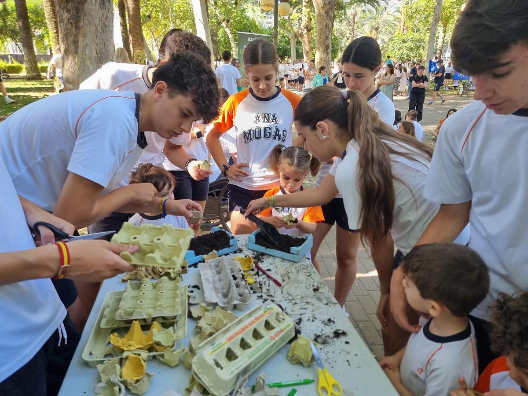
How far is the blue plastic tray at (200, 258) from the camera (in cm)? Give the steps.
Opposite edges: (185, 256), (237, 240)
Real size ~ 36.2 cm
Size in the image = sqrt((237 - 185)**2 + (256 - 240)**2) = 54 px
Focal length ~ 340 px
Distance = focal length * real size / size in the image = 340 * 36.2 / 54 = 227.9 cm
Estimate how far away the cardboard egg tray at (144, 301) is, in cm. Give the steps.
Opposite edges: (120, 301), (182, 296)
Real size ~ 30.6 cm
Size in the image = sqrt((182 - 120)**2 + (301 - 296)**2) = 62 px
Distance = focal length * real size / size in the image = 340 * 30.6 / 62 = 167.8 cm
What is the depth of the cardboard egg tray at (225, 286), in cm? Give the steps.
Opposite edges: (225, 256), (225, 308)
Real size ~ 28.1 cm
Size in the image = 308 - 256 = 52 px
Distance = focal length * real size / size in the image = 340 * 28.1 / 52 = 183.7 cm
